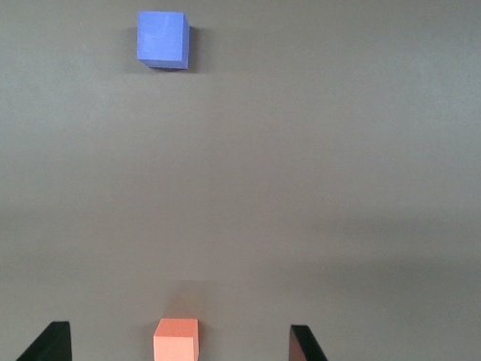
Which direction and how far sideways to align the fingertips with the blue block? 4.3 centimeters to the left, approximately.
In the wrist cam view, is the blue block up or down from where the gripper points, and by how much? Looks like 23.4 centimeters up.
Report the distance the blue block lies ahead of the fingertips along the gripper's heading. About 34.0 centimeters along the axis.
